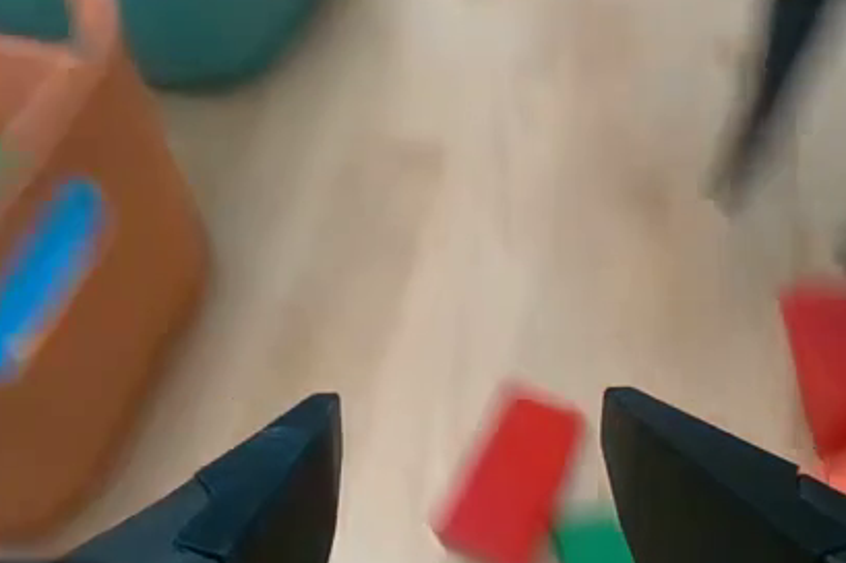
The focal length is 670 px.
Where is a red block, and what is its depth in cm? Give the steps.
Location: (493, 526)
Edges: (470, 464), (558, 495)
Size in the image = sqrt((558 - 470)^2 + (495 - 464)^2) = 93 px
Actual size ≈ 2.9 cm
Depth = focal length * actual size / size in the image = 670 * 2.9 / 93 = 20.9 cm
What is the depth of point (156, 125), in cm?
21.7
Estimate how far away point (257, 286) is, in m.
0.276
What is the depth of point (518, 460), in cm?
21.5
